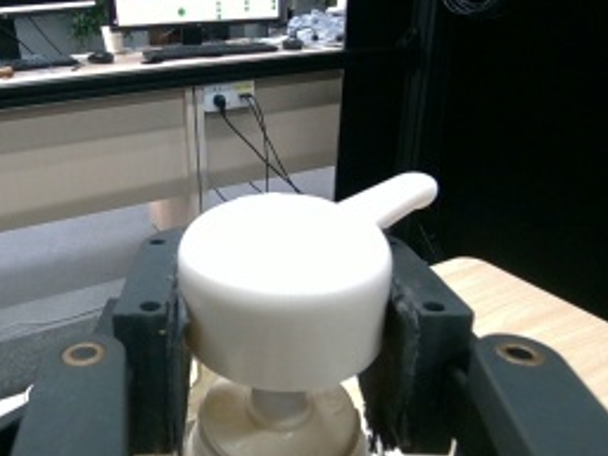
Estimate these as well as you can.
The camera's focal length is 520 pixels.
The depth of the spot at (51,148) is 139cm.
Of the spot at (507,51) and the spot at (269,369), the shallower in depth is the spot at (269,369).
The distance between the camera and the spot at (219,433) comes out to 9cm.
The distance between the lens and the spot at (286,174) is 184cm.
